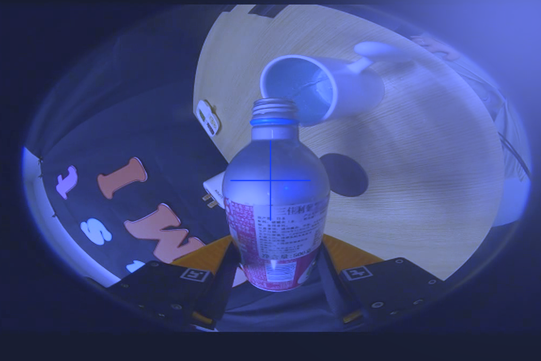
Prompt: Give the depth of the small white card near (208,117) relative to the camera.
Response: 46 centimeters.

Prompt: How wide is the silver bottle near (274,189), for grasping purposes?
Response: 6 centimeters.

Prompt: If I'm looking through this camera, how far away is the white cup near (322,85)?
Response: 15 centimeters.

